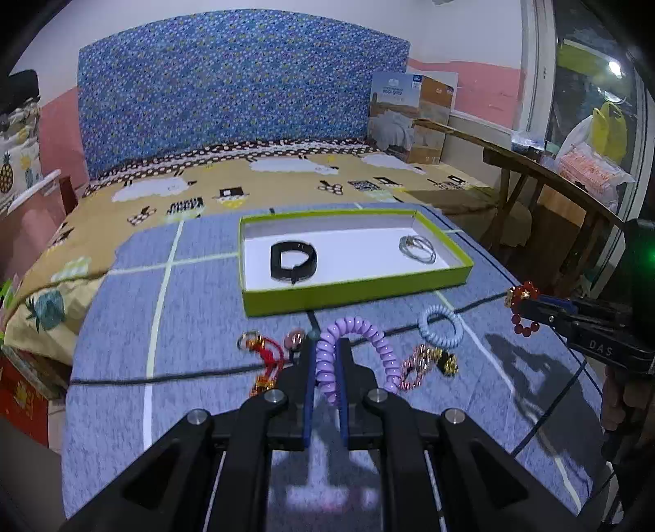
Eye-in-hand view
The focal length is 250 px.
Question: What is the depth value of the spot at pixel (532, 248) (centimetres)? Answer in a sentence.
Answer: The depth of the spot at pixel (532, 248) is 93.4 centimetres.

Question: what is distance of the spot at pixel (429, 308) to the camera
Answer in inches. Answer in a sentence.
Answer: The depth of the spot at pixel (429, 308) is 9.8 inches.

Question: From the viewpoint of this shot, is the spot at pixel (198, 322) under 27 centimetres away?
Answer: yes

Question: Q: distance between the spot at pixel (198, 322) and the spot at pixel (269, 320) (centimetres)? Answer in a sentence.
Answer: The distance from the spot at pixel (198, 322) to the spot at pixel (269, 320) is 7.1 centimetres.

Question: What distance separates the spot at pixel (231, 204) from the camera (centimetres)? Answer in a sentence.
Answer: The spot at pixel (231, 204) is at a depth of 58.2 centimetres.

